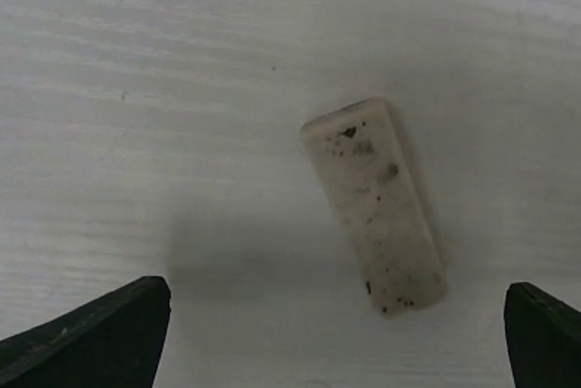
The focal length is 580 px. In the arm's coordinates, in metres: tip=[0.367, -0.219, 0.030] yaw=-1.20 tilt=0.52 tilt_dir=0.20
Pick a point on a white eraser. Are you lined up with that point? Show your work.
White eraser: at (376, 209)
Going straight down, the gripper lands at: (331, 278)
Gap right in the image ~ 0.010 m
Gap up in the image ~ 0.023 m
Image right, in the arm's axes = (cos(yaw), sin(yaw)) = (cos(-1.20), sin(-1.20)) = (0.362, -0.932)
Image up, in the arm's axes = (-sin(yaw), cos(yaw)) = (0.932, 0.362)
Move = gap right * image right + gap up * image up = 0.010 * (0.362, -0.932) + 0.023 * (0.932, 0.362) = (0.025, -0.001) m
Goal = tip + move = (0.367, -0.219) + (0.025, -0.001) = (0.392, -0.220) m
Length of the move = sqrt(0.025**2 + (-0.001)**2) = 0.025 m
Lined up (within 0.02 m)? 0.025 >= 0.02, so no
